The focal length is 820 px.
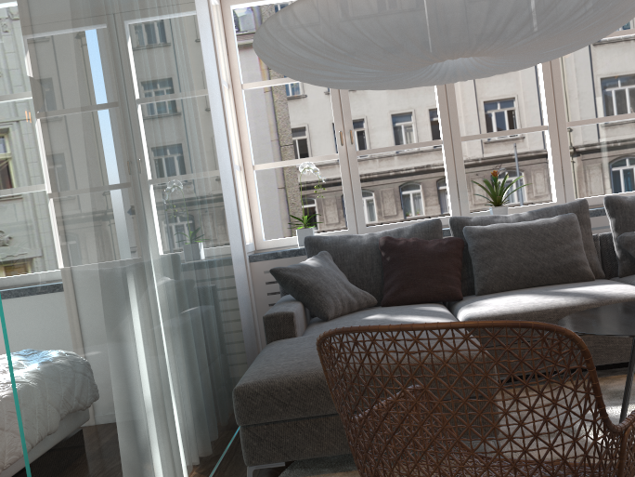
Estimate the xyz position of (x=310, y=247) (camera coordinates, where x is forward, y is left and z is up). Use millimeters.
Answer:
(4859, 40, -56)

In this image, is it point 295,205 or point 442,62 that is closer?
point 442,62

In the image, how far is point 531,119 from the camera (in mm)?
56705

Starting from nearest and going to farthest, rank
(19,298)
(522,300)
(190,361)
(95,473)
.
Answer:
1. (19,298)
2. (95,473)
3. (190,361)
4. (522,300)

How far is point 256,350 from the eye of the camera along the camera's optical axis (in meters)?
4.96

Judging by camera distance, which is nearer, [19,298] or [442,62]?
[19,298]

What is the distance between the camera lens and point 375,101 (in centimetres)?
6104

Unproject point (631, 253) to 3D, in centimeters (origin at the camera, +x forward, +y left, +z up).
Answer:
(452, -175, -8)

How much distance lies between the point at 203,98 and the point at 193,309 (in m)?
1.40

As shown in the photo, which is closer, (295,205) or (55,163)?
(55,163)

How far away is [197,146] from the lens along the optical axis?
399 cm

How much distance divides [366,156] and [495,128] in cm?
972

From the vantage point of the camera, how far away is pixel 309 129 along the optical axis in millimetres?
62841

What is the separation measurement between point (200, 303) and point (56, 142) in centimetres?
154

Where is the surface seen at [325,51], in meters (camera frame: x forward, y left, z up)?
(2.74, -0.03, 0.61)

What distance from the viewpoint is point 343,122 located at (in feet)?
17.8

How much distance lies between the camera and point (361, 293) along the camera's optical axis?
454cm

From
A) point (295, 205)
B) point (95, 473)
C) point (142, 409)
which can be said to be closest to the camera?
point (95, 473)

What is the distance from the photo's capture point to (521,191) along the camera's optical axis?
5714 centimetres

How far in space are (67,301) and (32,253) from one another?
20 centimetres

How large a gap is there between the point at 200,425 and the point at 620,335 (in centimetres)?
163

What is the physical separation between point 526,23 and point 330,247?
2.41 meters

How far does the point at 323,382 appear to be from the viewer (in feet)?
9.70
